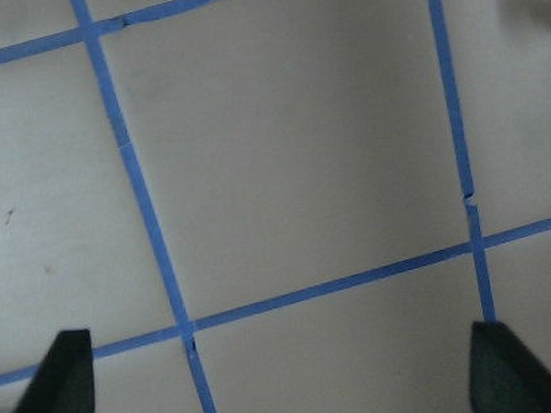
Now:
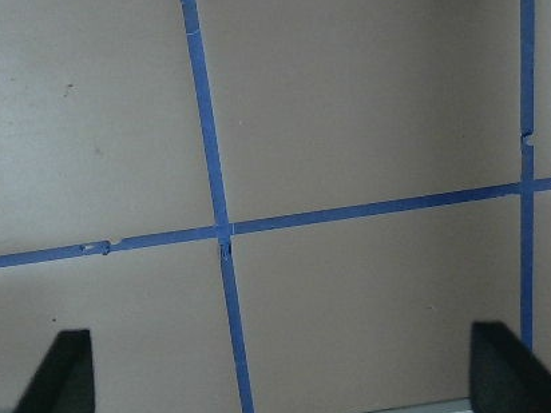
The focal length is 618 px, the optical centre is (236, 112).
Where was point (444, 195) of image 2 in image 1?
[396, 265]
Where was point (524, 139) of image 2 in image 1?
[467, 200]
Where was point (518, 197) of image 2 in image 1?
[470, 255]
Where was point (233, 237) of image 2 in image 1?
[196, 334]
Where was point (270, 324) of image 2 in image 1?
[245, 412]
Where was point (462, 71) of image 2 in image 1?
[393, 145]
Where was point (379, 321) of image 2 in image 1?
[352, 394]
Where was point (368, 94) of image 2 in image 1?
[305, 179]
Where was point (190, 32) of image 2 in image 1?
[121, 146]
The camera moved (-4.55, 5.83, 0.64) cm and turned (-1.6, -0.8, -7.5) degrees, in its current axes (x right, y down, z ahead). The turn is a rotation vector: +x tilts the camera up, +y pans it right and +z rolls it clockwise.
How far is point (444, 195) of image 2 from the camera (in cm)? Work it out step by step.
In image 1: (396, 265)
Lens distortion: small
With the camera's turn undone = (396, 265) rotated by (1.6, 0.8, 7.5) degrees = (384, 267)
Parallax in y = 267 - 195 = 72 px
Pixels from centre = 267 - 112 = 155 px
Depth = (focal length * move down - pixels from centre * move ahead) / parallax = (618 * 5.83 - 155 * 0.64) / 72 = (3602.94 - 99.2) / 72 = 3503.74 / 72 = 48.7 cm
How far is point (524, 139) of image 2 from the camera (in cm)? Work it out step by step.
In image 1: (467, 200)
Lens distortion: small
With the camera's turn undone = (467, 200) rotated by (1.6, 0.8, 7.5) degrees = (463, 213)
Parallax in y = 213 - 139 = 74 px
Pixels from centre = 213 - 112 = 101 px
Depth = (focal length * move down - pixels from centre * move ahead) / parallax = (618 * 5.83 - 101 * 0.64) / 74 = (3602.94 - 64.64) / 74 = 3538.3 / 74 = 47.8 cm
